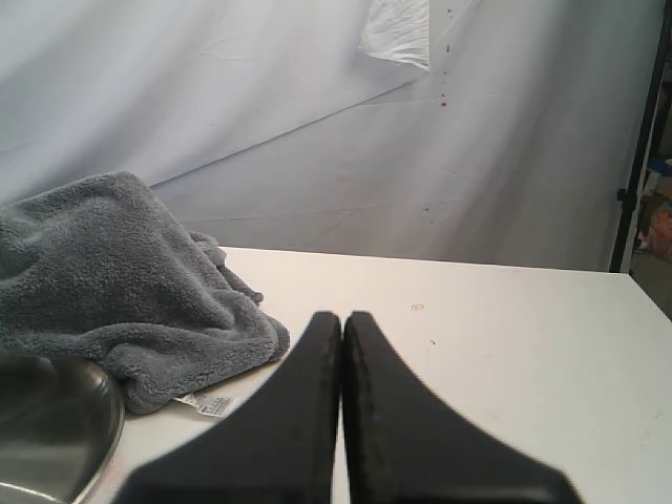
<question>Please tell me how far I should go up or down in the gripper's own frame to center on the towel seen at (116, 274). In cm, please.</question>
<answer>12.4 centimeters down</answer>
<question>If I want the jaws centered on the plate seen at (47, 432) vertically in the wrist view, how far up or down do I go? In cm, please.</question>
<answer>20.1 centimeters down</answer>
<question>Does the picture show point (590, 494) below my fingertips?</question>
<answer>Yes</answer>
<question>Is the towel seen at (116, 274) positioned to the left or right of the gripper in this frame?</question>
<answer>Left</answer>
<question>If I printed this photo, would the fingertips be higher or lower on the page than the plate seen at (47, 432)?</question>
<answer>Higher</answer>
